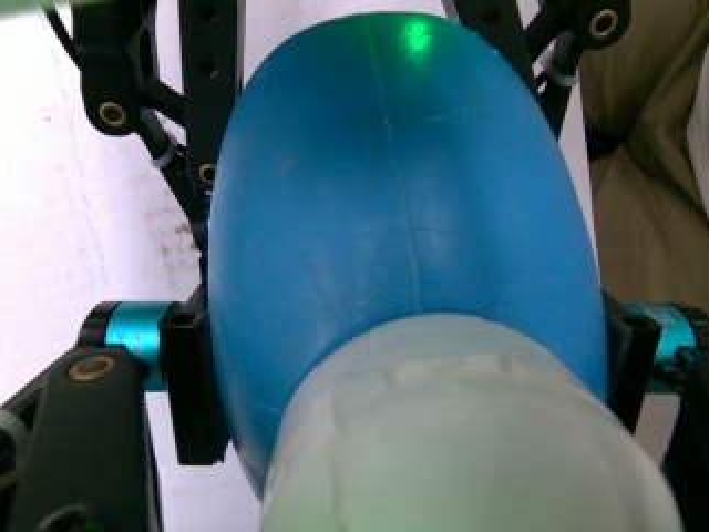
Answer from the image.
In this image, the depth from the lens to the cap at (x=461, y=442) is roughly 2.2 in.
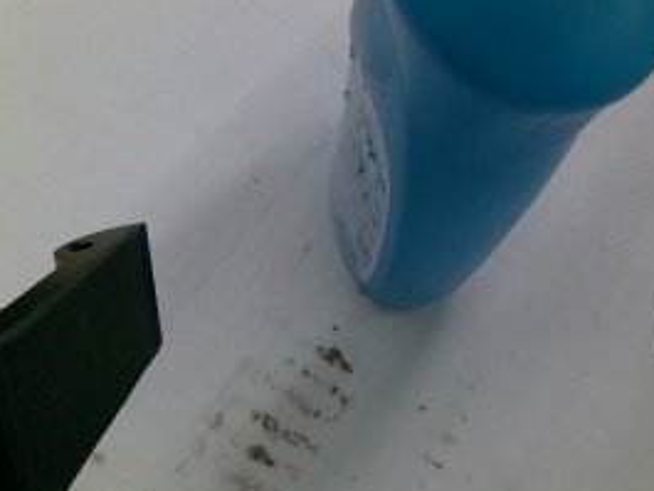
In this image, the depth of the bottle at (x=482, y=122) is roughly 3.5 in.
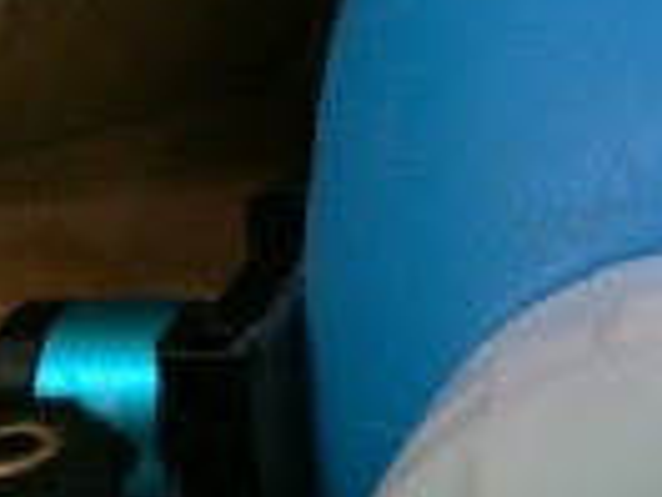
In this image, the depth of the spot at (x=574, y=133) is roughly 2.9 in.
